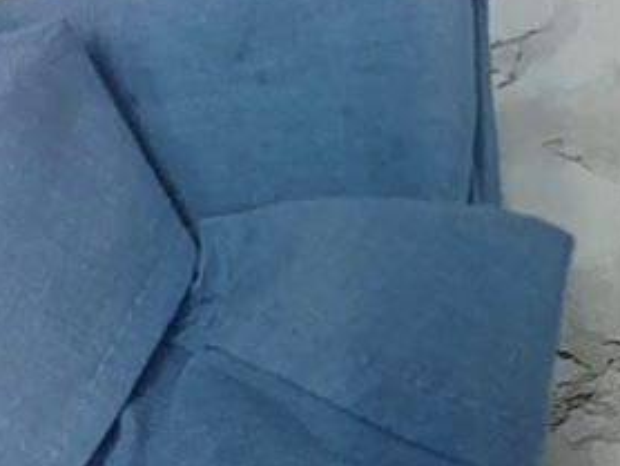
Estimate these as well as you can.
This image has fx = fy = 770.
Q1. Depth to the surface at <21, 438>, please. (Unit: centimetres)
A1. It's roughly 13.0 centimetres from the lens.

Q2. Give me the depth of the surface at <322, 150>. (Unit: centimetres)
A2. The depth is 14.5 centimetres.

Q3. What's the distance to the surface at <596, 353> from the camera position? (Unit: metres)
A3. I'd estimate 0.209 metres.

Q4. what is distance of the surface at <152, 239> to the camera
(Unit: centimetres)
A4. 14.1 centimetres.

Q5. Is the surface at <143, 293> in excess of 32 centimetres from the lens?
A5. no

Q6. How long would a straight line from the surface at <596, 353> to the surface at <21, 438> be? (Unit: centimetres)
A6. 15.7 centimetres or so.

